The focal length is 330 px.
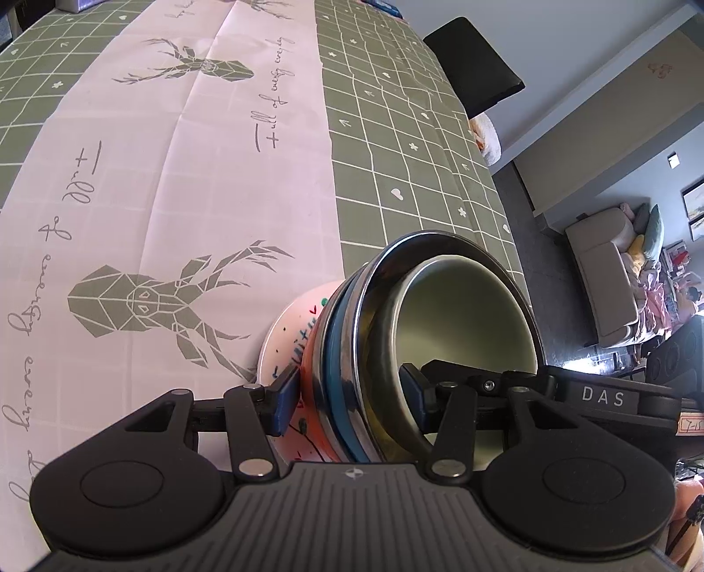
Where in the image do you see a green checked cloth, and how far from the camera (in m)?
[396,131], 0.390 m

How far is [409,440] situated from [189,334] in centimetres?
15.1

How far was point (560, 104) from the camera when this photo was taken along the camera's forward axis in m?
1.05

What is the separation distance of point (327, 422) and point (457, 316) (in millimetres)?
95

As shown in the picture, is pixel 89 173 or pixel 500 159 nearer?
pixel 89 173

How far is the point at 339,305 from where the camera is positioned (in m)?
0.13

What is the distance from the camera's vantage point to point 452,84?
600 mm

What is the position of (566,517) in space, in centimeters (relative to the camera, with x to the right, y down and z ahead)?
(3.7, 3.9, 3.8)

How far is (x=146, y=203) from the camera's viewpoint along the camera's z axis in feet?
0.67

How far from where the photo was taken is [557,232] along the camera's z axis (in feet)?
7.52

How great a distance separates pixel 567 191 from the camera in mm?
2006

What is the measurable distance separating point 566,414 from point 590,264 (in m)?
2.62

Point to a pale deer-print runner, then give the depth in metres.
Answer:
(175, 175), 0.222 metres

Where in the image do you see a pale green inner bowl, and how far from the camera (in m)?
(462, 317), 0.175 m

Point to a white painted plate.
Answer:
(290,325)

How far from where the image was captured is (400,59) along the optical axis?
51.9 cm

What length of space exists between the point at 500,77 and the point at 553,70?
2.627ft

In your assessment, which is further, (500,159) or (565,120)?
(565,120)

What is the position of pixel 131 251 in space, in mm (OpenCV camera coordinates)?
(-151, -29, 187)

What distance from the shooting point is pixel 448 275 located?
15.9cm
